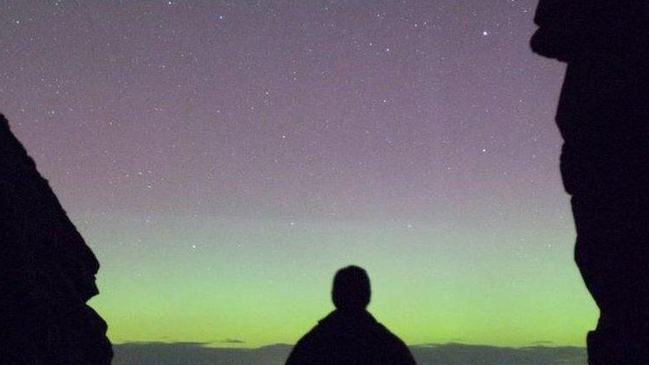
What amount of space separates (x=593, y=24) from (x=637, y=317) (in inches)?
224

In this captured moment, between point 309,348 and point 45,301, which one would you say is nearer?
point 309,348

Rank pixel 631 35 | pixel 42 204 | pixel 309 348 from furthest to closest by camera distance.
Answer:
1. pixel 42 204
2. pixel 631 35
3. pixel 309 348

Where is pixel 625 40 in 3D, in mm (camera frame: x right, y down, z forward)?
(5487, -2591, 13531)

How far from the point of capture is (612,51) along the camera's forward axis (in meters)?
13.9

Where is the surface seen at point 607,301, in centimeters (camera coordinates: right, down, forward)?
(564, 238, 1490)

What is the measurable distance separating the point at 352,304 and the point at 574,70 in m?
11.5

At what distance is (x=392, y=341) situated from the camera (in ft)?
18.4

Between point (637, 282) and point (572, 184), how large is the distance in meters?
2.81

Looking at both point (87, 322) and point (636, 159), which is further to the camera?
point (87, 322)

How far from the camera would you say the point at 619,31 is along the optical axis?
45.1 ft

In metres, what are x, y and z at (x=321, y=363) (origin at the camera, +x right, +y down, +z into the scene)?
(-0.03, 1.37, 5.59)

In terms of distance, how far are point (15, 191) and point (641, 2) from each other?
15010 mm

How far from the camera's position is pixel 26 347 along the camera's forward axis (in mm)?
15186

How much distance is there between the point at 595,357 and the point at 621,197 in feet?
11.6

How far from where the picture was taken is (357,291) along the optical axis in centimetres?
574

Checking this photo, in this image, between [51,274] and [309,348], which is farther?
[51,274]

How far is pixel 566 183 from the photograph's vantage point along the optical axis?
52.9 feet

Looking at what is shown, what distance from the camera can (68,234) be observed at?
2272 cm

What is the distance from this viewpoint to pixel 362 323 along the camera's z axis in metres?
5.68

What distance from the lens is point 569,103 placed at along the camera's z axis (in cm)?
1540

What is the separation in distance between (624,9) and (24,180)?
1574 centimetres

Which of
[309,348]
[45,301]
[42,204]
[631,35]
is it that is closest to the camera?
[309,348]
